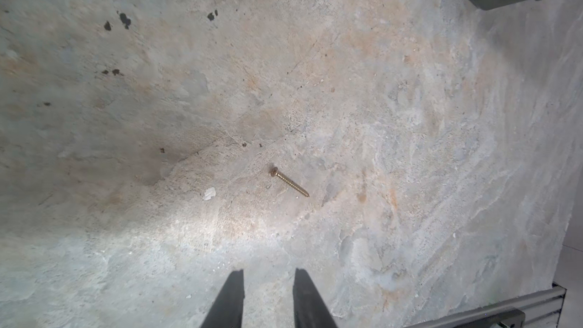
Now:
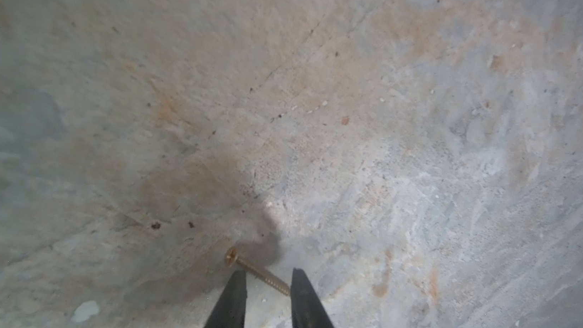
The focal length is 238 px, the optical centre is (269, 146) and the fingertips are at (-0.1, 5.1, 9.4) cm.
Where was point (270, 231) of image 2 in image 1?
[299, 152]
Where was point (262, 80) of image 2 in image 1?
[292, 68]
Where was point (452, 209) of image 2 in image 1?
[397, 145]
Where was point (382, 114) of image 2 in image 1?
[351, 86]
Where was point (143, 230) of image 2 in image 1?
[238, 146]
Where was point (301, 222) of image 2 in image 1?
[314, 148]
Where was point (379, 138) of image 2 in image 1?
[350, 100]
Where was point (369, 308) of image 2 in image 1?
[357, 210]
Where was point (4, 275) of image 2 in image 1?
[176, 167]
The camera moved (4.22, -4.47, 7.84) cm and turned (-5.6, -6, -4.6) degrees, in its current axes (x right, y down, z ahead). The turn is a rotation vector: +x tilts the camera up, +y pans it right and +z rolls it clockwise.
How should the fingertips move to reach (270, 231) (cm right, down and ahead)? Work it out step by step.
Same point in image 1: (299, 152)
Lens distortion: small
With the camera's turn undone = (299, 152) rotated by (5.6, 6, 4.6) degrees = (325, 132)
Shift in y = 132 − 231 = -99 px
Pixels from centre = 132 − 146 = -14 px
Depth = (focal length × move down − pixels from centre × move ahead) ÷ shift = (238 × (-4.47) − (-14) × 7.84) ÷ (-99) = (-1063.86 − (-109.76)) ÷ (-99) = -954.1 ÷ (-99) = 9.6 cm
Right of the camera ≈ 0.1 cm
Down from the camera ≈ 3.2 cm
From the fingertips = (right, down, depth) − fingertips = (0.1, 3.2, 9.6) − (-0.1, 5.1, 9.4) = (0.2, -1.9, 0.2) cm
Between the fingers? maybe
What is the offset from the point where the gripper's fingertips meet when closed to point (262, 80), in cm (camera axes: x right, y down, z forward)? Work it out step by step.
Same point in image 1: (292, 68)
Lens distortion: small
With the camera's turn undone = (292, 68) rotated by (5.6, 6, 4.6) degrees = (326, 43)
Shift in x = 326 − 262 = 64 px
Pixels from centre = 326 − 269 = 57 px
Depth = (focal length × move right − pixels from centre × move ahead) ÷ shift = (238 × 4.22 − 57 × 7.84) ÷ 64 = (1004.36 − 446.88) ÷ 64 = 557.48 ÷ 64 = 8.7 cm
Right of the camera ≈ -0.2 cm
Down from the camera ≈ -2.2 cm
From the fingertips = (right, down, depth) − fingertips = (-0.2, -2.2, 8.7) − (-0.1, 5.1, 9.4) = (-0.1, -7.3, -0.7) cm
Between the fingers? no
